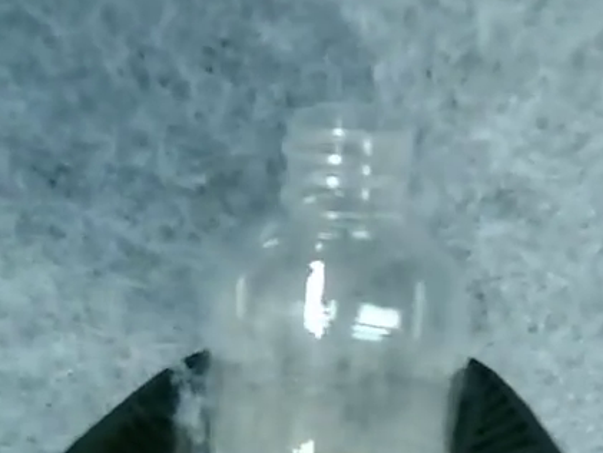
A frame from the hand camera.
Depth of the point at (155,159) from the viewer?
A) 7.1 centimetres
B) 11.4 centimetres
B
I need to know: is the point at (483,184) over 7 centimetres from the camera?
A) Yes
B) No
A
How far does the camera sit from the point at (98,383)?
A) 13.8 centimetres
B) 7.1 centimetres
A
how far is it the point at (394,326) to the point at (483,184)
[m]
0.029 metres
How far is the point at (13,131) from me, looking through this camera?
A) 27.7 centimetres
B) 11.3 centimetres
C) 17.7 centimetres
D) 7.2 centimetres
B
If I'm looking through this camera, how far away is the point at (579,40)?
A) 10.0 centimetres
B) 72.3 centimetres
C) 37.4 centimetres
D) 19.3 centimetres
A
